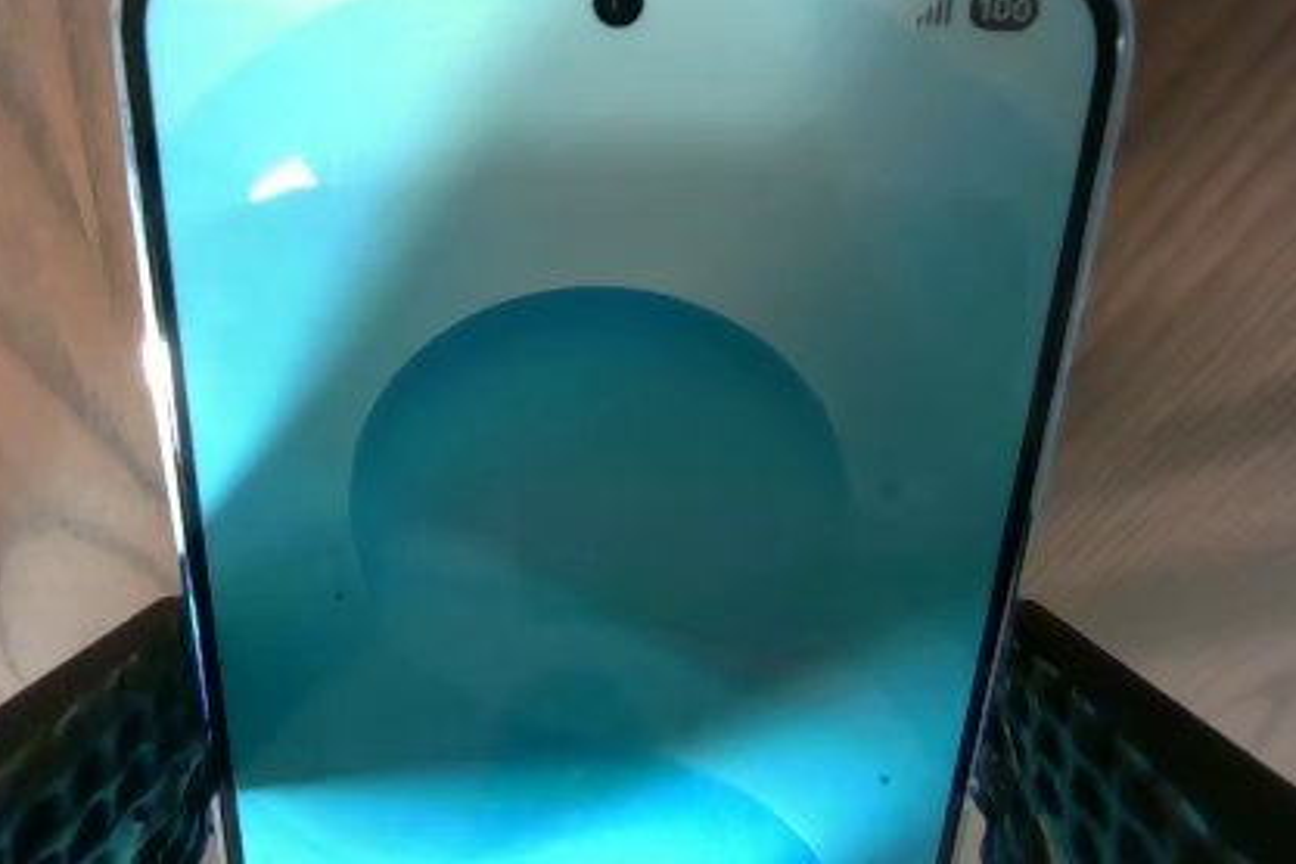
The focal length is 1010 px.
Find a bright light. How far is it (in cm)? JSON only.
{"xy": [287, 178], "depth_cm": 7.2}
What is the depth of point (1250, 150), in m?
0.207
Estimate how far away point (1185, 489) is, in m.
0.305
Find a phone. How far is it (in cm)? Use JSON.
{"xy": [620, 184], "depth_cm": 7.0}
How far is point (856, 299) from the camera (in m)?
0.073
